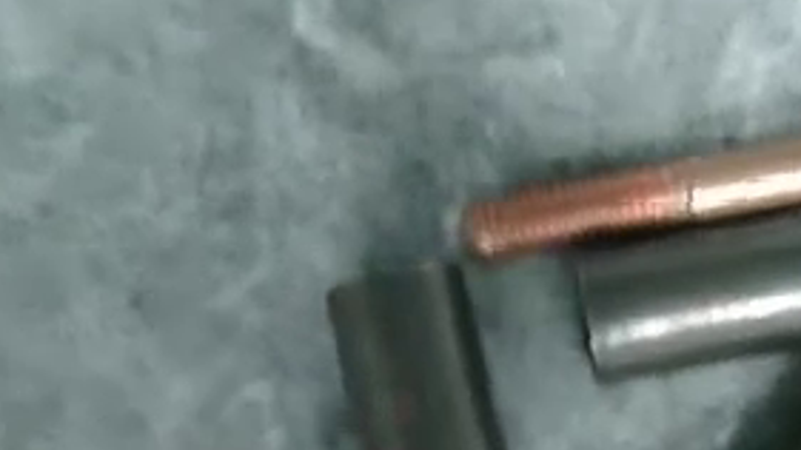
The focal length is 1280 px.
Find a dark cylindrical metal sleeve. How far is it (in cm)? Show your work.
Position in the image: (699, 294)
Edges: (705, 228), (730, 353)
Size in the image = sqrt((730 - 705)**2 + (353 - 228)**2) = 127 px
Physical size ~ 1.6 cm
Distance = focal length * physical size / size in the image = 1280 * 1.6 / 127 = 16.1 cm
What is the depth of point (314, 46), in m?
0.175
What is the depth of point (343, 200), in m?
0.172
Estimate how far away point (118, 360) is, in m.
0.169
